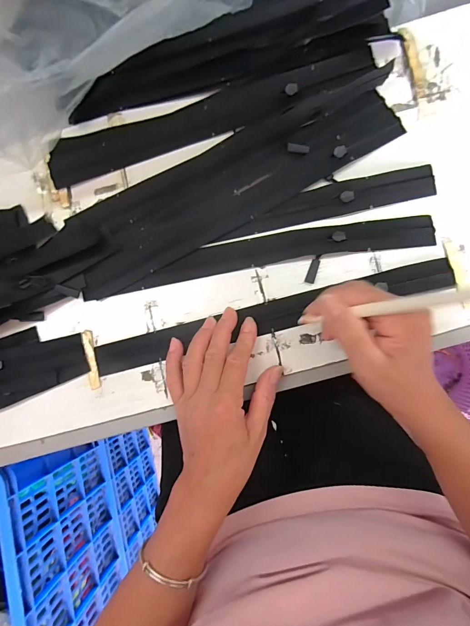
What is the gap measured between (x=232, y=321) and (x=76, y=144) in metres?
0.248

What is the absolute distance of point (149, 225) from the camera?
35.1 cm

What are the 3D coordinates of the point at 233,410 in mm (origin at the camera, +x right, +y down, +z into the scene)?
(-1, 81, 286)

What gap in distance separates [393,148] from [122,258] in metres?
0.292

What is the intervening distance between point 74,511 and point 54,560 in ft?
0.289

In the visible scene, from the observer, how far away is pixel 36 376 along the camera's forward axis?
34.0cm

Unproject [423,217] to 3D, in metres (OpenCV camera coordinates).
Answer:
(0.185, -0.094, 0.336)

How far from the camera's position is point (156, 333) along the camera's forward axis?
0.343 metres

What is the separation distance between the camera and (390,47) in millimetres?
352

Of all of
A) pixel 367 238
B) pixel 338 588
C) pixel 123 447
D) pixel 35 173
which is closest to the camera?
pixel 338 588

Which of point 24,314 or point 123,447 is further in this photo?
point 123,447

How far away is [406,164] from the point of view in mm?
337

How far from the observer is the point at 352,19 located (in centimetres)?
33.2

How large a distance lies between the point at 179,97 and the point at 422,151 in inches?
10.08

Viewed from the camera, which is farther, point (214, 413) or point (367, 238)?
point (367, 238)

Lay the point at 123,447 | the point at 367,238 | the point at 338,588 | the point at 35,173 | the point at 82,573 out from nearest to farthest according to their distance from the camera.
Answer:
the point at 338,588
the point at 367,238
the point at 35,173
the point at 82,573
the point at 123,447

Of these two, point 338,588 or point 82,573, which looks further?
point 82,573

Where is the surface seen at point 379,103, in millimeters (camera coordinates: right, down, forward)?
(147, -214, 350)

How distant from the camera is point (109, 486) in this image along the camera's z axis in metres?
0.764

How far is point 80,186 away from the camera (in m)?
0.366

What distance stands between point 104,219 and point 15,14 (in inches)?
8.62

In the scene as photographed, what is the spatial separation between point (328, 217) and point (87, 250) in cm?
24.1

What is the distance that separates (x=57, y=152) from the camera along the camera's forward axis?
357 millimetres
